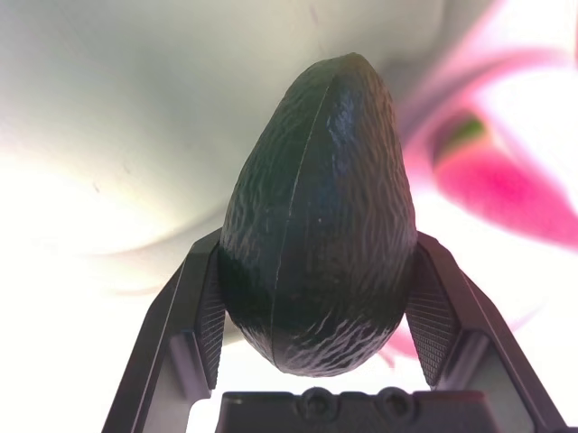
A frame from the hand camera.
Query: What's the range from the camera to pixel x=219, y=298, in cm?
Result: 11.1 centimetres
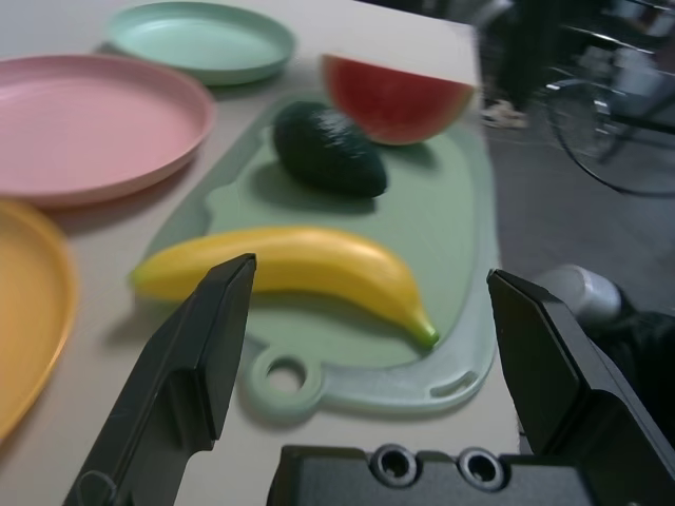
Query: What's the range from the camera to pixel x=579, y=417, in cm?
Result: 8.1 centimetres
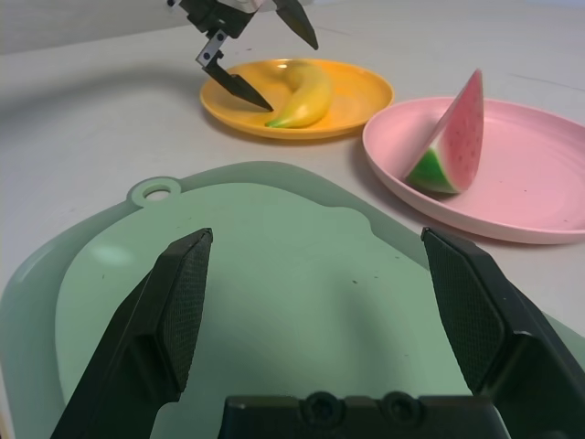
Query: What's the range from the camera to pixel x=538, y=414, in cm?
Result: 7.2 centimetres
